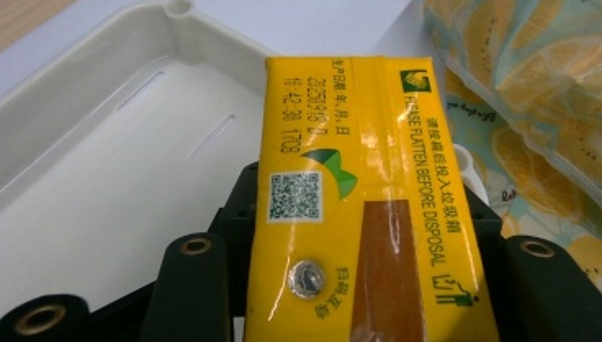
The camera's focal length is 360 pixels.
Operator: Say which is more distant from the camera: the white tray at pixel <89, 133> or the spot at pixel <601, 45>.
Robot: The white tray at pixel <89, 133> is farther.
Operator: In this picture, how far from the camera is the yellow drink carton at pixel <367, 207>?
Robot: I'd estimate 7.3 cm.
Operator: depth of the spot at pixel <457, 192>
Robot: 7.6 cm from the camera.
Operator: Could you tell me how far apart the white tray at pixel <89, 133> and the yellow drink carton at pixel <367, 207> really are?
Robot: roughly 18.5 cm
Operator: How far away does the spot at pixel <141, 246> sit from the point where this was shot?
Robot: 17.4 cm, roughly.
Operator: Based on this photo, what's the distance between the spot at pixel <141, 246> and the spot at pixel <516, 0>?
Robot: 20.6 cm
